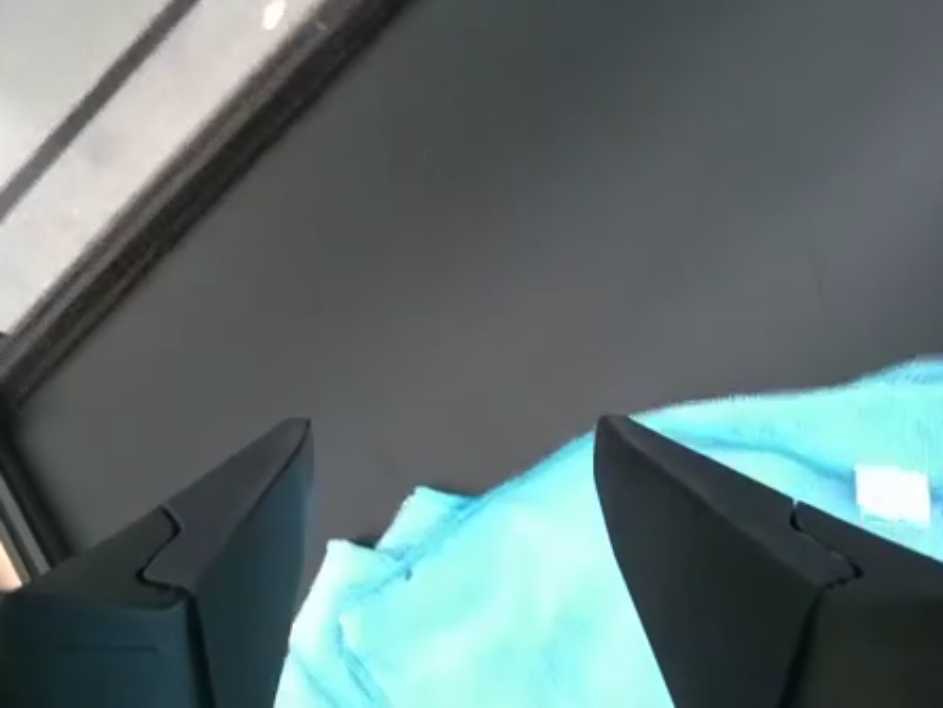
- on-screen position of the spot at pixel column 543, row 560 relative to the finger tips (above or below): Below.
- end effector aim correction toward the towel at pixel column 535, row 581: Right: 4.6 centimetres, then down: 13.3 centimetres.
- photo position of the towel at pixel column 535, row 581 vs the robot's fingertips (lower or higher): Lower.
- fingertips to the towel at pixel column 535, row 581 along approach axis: 12.9 centimetres.
